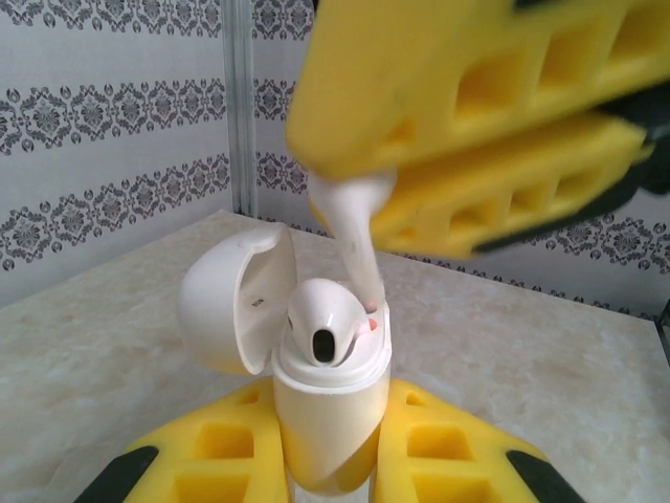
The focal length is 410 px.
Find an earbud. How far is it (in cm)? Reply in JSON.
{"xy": [327, 314], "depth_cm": 6.5}
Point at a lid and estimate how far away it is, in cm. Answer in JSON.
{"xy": [236, 290], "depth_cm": 6.4}
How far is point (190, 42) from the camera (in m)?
0.655
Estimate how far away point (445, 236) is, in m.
0.087
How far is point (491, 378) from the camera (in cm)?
41.6
